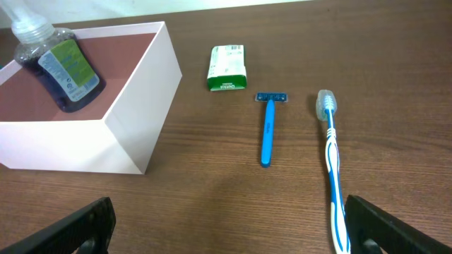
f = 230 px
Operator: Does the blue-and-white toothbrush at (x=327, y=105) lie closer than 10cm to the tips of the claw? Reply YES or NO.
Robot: NO.
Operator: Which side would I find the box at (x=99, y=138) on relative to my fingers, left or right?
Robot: left
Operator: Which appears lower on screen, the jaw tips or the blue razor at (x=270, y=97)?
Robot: The jaw tips.
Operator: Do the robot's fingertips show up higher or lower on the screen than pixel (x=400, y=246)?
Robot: Higher.
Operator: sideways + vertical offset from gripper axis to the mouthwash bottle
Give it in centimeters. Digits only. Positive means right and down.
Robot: [-23.0, -3.2]
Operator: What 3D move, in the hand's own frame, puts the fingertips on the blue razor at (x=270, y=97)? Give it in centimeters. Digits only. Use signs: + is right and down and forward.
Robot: [6.2, 2.3, 22.7]
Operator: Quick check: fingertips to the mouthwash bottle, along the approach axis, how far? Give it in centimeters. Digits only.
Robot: 23.5
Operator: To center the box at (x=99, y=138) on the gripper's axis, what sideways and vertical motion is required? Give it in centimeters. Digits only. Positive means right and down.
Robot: [-11.7, 2.8]
